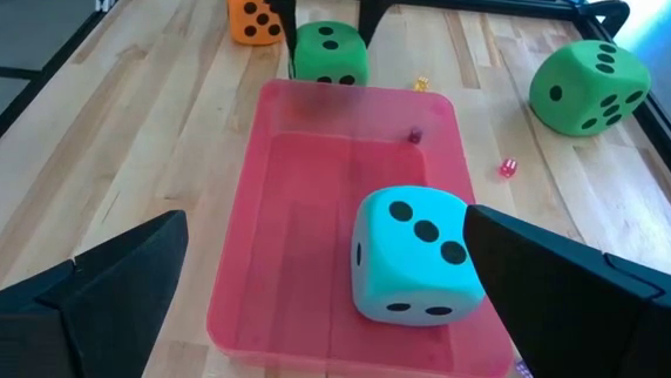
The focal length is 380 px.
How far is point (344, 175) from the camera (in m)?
0.39
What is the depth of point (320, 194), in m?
0.37
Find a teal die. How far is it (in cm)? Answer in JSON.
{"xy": [415, 283], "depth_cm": 23.7}
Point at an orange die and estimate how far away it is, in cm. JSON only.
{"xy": [255, 21], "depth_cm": 49.9}
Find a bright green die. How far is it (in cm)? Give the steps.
Pixel: (590, 80)
Opposite edges: (553, 54), (618, 118)
Apparent size = √((618 − 553)² + (118 − 54)²) = 91 px
True size ≈ 9.9 cm
Depth = focal length × true size / apparent size = 380 × 9.9 / 91 = 41.3 cm
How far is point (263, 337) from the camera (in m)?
0.29
